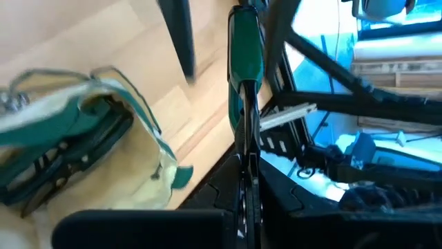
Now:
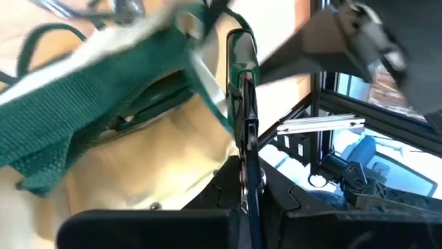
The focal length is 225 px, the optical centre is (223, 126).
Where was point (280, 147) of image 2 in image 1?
[268, 150]
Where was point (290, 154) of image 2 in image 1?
[277, 154]
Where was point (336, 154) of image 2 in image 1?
[316, 145]
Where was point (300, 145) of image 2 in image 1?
[281, 142]
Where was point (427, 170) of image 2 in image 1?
[430, 153]
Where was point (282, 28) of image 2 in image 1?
hidden
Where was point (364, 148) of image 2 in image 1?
[363, 145]
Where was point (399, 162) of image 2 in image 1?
[400, 151]
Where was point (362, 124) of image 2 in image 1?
[316, 108]
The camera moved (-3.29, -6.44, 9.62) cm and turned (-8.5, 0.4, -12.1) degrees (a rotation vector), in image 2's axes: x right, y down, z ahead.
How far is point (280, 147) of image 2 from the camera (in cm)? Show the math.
Same point in image 1: (268, 150)
Lens distortion: small
Without the rotation = (268, 150) rotated by (8.5, -0.4, 12.1) degrees = (264, 125)
Parallax in y = 125 - 147 = -22 px
Pixels from centre = 125 - 126 = -1 px
Depth = (focal length * move down - pixels from centre * move ahead) / parallax = (225 * (-6.44) - (-1) * 9.62) / (-22) = (-1449 - (-9.62)) / (-22) = -1439.38 / (-22) = 65.4 cm
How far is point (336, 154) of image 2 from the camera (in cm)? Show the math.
Same point in image 1: (316, 145)
Lens distortion: small
Without the rotation = (316, 145) rotated by (8.5, -0.4, 12.1) degrees = (311, 131)
Parallax in x = 311 - 336 = -25 px
Pixels from centre = 311 - 223 = 88 px
Depth = (focal length * move right - pixels from centre * move ahead) / parallax = (225 * (-3.29) - 88 * 9.62) / (-25) = (-740.25 - 846.56) / (-25) = -1586.81 / (-25) = 63.5 cm
